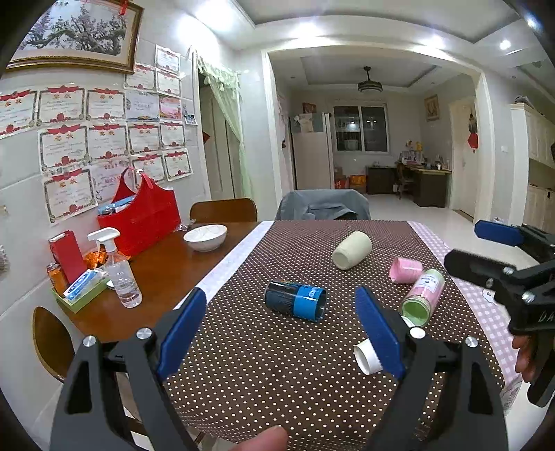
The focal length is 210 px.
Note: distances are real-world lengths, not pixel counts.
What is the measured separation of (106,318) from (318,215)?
104.4 cm

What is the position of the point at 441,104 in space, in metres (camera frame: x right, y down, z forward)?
(3.127, -2.460, 2.645)

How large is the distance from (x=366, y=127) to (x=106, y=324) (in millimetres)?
5417

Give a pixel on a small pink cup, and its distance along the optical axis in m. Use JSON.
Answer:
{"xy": [406, 271], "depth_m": 0.418}

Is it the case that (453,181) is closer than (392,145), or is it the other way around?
(453,181)

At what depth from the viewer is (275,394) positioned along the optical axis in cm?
24.0

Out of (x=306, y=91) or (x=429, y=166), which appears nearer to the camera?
(x=429, y=166)

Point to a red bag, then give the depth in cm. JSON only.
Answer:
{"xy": [140, 215], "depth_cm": 78.0}

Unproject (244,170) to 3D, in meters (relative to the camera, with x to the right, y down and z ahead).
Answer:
(-0.401, -0.728, 2.426)

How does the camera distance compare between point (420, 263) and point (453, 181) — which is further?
point (453, 181)

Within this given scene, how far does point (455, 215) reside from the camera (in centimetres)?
272.1

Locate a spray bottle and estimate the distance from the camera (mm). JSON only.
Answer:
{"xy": [119, 273], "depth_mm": 420}

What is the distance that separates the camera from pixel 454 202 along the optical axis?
2.968 meters

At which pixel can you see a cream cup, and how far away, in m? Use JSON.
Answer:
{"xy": [352, 255], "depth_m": 0.514}

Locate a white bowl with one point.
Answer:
(205,237)

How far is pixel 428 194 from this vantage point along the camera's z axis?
10.417 feet

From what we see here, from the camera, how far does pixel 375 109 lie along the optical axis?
408.8 centimetres

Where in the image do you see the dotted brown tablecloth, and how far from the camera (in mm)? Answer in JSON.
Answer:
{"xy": [277, 364], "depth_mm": 294}

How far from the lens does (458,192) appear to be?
286.8 centimetres

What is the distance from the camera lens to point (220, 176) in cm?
245.7

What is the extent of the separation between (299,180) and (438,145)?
3.063m

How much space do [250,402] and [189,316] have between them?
0.793ft

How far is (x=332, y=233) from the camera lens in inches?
30.34
